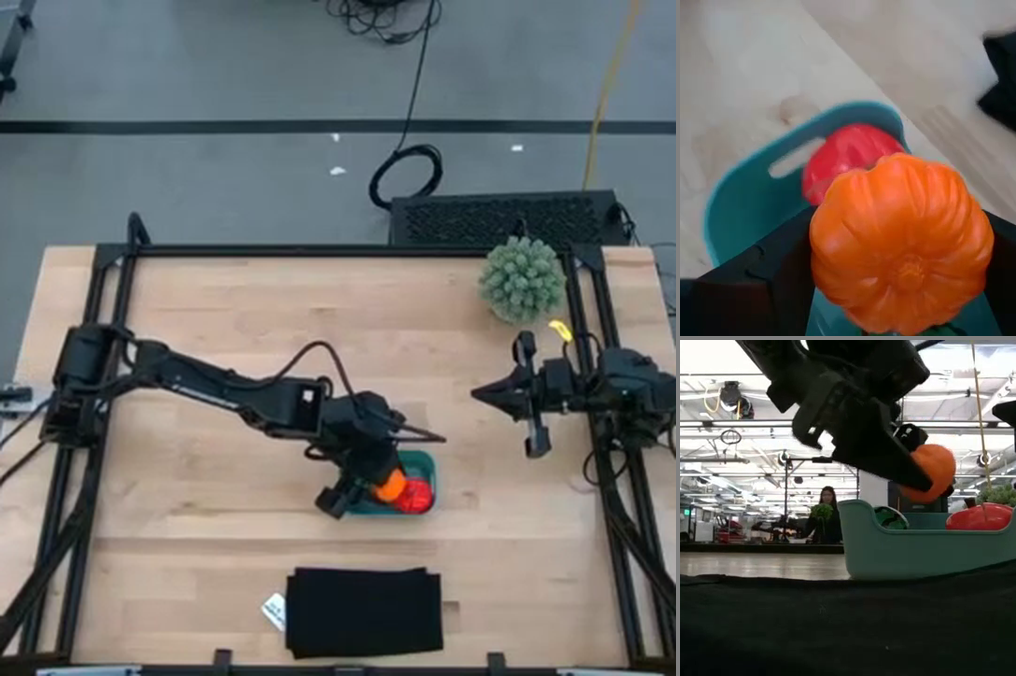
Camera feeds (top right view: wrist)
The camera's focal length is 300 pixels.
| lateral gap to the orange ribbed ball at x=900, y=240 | 0.3 centimetres to the left |
